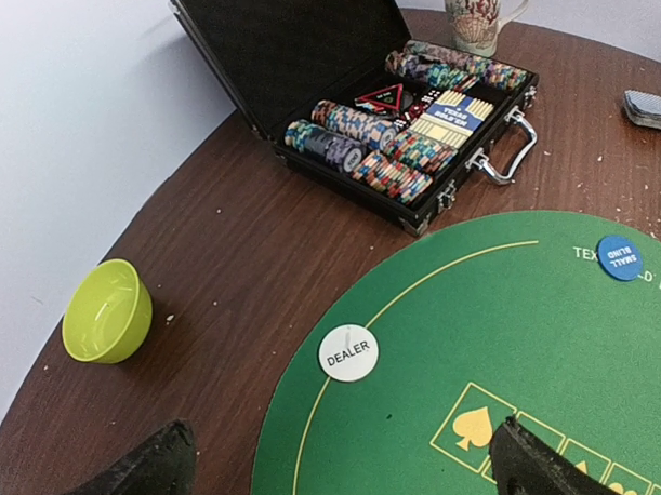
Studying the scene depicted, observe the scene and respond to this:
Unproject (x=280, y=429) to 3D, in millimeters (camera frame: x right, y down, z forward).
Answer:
(-39, 142, 258)

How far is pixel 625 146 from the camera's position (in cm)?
33.1

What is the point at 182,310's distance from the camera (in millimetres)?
347

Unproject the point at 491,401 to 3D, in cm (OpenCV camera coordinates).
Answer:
(11.8, 11.2, 23.2)

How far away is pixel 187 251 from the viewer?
392 mm

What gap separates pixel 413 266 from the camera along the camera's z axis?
312mm

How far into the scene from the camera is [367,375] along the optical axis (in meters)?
0.27

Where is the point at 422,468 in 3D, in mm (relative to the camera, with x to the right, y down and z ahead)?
(64, 155, 218)

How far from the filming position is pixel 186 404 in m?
0.29

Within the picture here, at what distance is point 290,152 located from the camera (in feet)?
1.30

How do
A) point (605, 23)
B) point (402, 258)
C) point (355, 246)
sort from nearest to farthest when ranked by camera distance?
point (402, 258), point (355, 246), point (605, 23)

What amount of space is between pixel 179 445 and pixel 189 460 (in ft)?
0.03

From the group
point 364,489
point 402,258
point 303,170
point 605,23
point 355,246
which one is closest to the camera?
point 364,489

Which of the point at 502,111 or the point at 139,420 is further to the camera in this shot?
the point at 502,111

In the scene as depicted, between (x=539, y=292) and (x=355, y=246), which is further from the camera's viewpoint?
(x=355, y=246)

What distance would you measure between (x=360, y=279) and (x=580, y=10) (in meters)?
0.66

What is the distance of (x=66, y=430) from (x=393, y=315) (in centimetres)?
37.5

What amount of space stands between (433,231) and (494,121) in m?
0.15

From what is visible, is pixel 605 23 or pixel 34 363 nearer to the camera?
pixel 34 363

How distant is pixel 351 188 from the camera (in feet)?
1.16

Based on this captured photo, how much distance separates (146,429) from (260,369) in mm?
131

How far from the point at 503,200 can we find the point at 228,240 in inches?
11.37

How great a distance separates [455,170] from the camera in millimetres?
323
